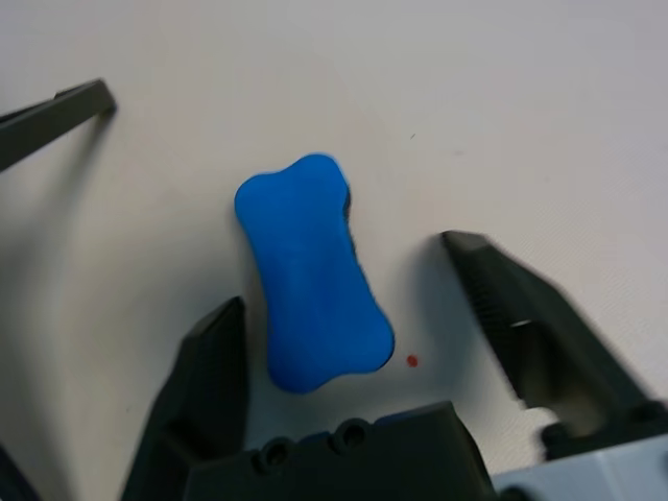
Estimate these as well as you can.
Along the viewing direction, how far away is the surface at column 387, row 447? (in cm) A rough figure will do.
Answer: The surface at column 387, row 447 sits about 6 cm away.
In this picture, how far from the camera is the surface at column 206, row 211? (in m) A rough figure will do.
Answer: Estimated at 0.15 m.
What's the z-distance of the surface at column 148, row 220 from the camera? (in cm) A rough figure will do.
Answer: About 15 cm.
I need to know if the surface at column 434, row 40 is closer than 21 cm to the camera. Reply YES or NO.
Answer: YES
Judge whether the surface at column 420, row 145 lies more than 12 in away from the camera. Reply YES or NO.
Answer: NO
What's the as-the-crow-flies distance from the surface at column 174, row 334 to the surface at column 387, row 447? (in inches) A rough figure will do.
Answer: Around 4 in, point to point.
